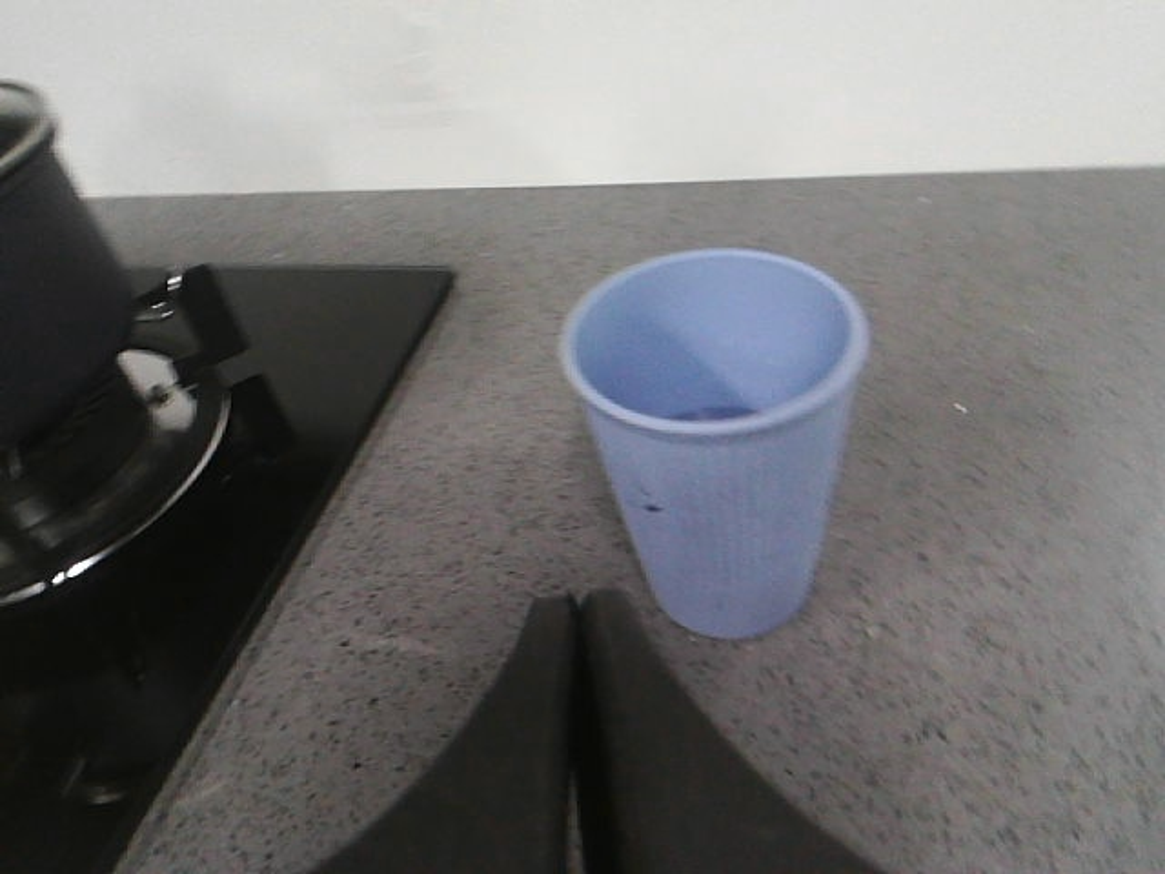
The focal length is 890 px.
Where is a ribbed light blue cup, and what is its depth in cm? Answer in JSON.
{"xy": [714, 363], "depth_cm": 29.5}
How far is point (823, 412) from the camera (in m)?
0.224
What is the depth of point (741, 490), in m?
0.234
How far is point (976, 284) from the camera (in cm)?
42.0
